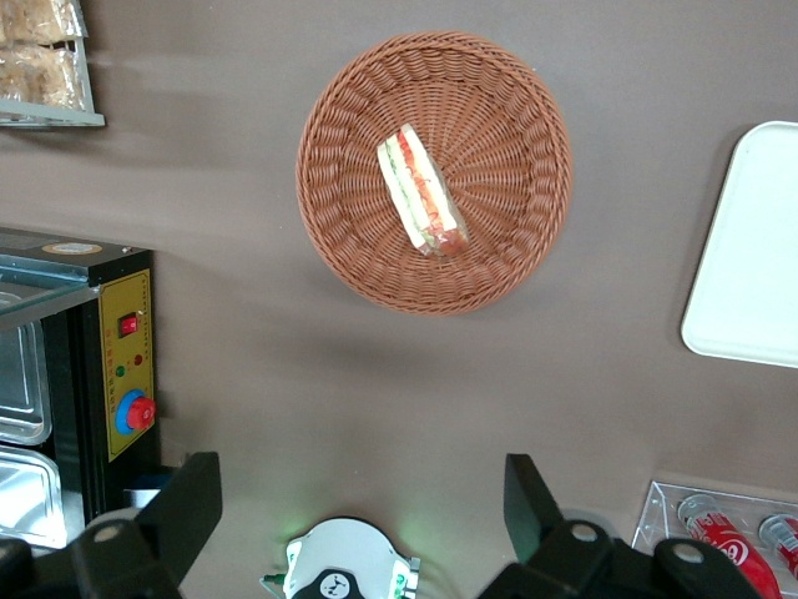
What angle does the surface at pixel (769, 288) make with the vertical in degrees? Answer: 90 deg
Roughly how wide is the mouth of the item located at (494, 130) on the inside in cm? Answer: 27.6 centimetres
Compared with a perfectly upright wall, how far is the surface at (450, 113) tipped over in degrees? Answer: 85 deg
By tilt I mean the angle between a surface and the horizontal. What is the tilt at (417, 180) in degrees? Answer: 38 deg
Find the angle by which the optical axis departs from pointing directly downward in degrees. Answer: 17 deg
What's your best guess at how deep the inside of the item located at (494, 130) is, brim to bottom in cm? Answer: 4.5 centimetres
